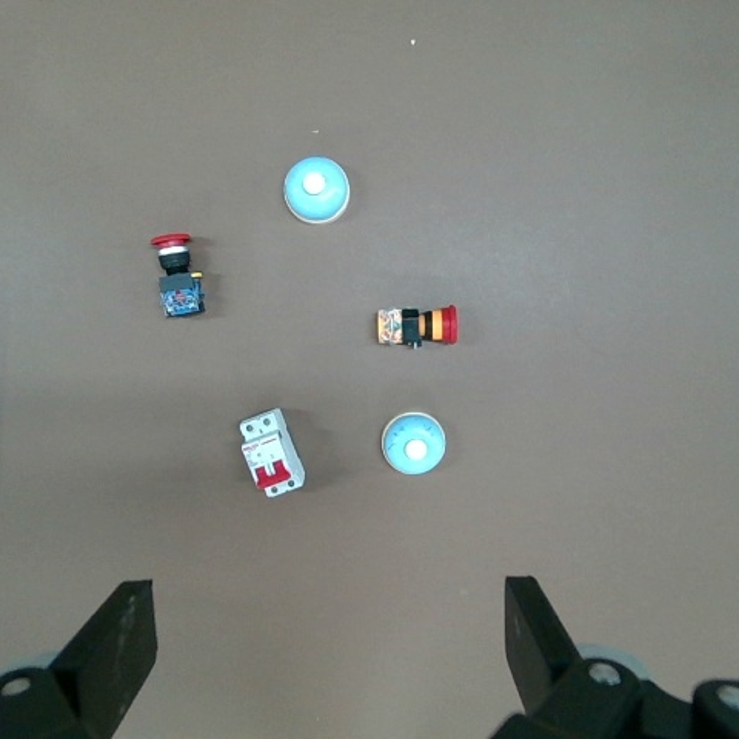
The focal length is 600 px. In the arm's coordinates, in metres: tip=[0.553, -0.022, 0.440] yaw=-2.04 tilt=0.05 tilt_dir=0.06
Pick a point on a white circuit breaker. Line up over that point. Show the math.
White circuit breaker: pixel (274, 462)
Going straight down, the gripper lands at: (365, 399)
Offset right in the image ≈ -0.082 m
Offset up in the image ≈ -0.050 m
Image right, in the arm's axes = (cos(yaw), sin(yaw)) = (cos(-2.04), sin(-2.04)) = (-0.452, -0.892)
Image up, in the arm's axes = (-sin(yaw), cos(yaw)) = (0.892, -0.452)
Move = offset right * image right + offset up * image up = -0.082 * (-0.452, -0.892) + (-0.050) * (0.892, -0.452) = (-0.008, 0.096) m
Goal = tip + move = (0.553, -0.022) + (-0.008, 0.096) = (0.545, 0.074) m
Distance to move = sqrt((-0.008)^2 + 0.096^2) = 0.096 m
Lined up to begin with (within 0.02 m)? 0.096 >= 0.02, so no
